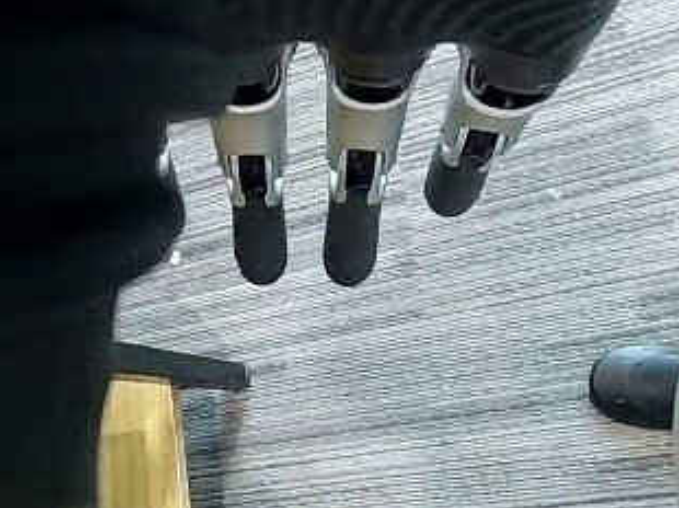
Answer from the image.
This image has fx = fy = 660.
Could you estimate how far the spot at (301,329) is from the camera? Around 61.3 centimeters
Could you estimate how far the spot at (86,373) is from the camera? Around 6.5 centimeters
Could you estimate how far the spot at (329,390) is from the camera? Around 59.4 centimeters
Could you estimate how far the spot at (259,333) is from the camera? Around 62.6 centimeters
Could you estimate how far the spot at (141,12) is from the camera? Around 5.2 centimeters
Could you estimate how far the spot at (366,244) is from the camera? Around 20.5 centimeters
